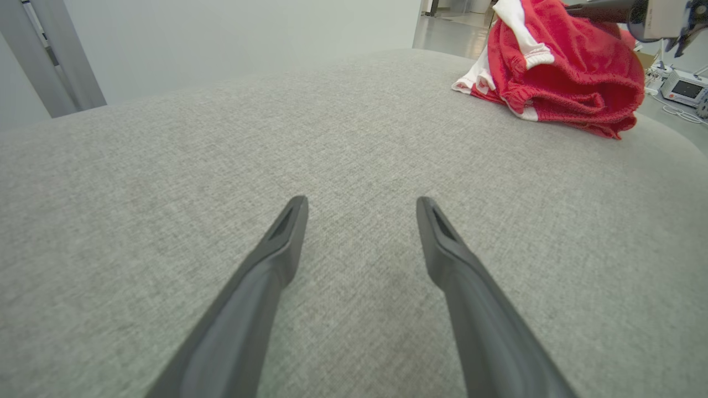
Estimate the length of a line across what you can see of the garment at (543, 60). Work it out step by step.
True span ≈ 14.4 cm
Opposite edges: (488, 37), (641, 102)
Span in pixels = √((641 - 488)² + (102 - 37)²) = 166 px
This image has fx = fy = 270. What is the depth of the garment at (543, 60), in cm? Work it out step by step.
Depth = focal length · true span / span in pixels = 270 · 14.4 / 166 = 23.4 cm
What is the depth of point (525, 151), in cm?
19.4
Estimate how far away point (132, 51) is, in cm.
42.0
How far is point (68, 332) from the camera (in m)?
0.074
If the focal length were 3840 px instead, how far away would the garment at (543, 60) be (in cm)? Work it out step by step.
Depth = focal length · true span / span in pixels = 3840 · 14.4 / 166 = 333.1 cm
